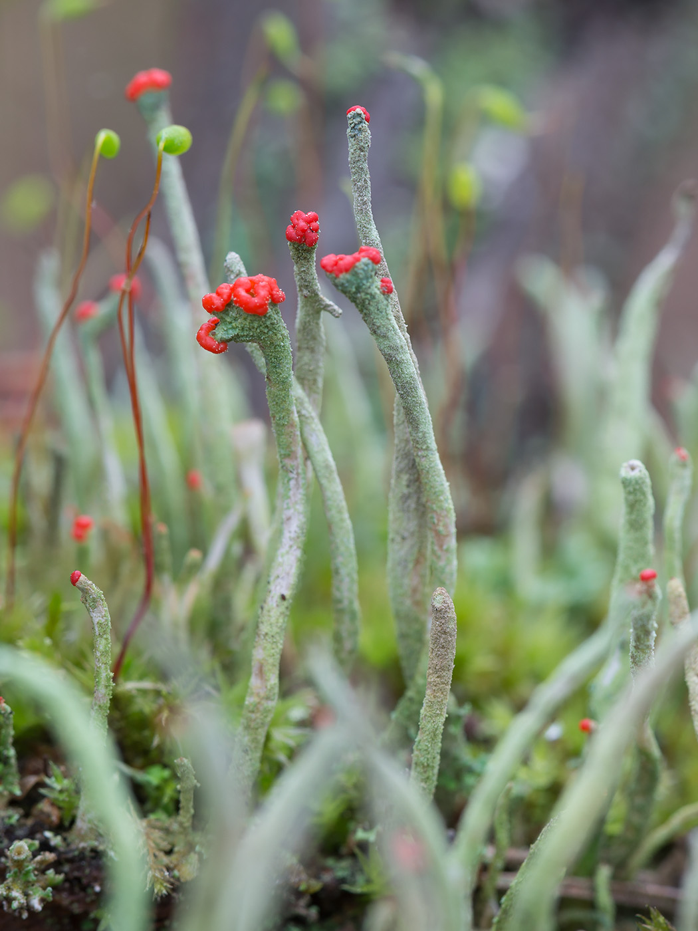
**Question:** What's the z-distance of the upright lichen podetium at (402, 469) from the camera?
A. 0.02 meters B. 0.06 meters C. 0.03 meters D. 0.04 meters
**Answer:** D. 0.04 meters

